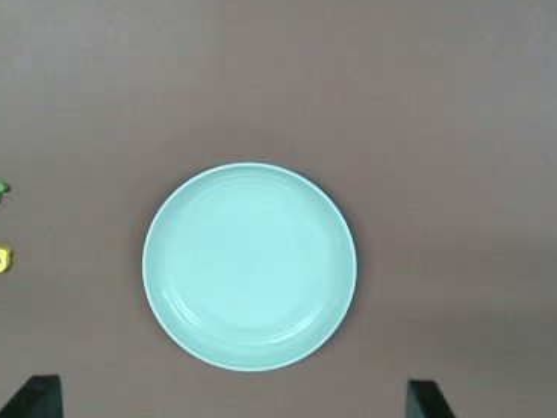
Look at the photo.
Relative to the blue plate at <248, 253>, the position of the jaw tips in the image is lower.
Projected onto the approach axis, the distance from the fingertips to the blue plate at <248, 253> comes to 39.3 cm.
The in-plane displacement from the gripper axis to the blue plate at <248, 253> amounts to 1.3 cm left and 5.7 cm down.
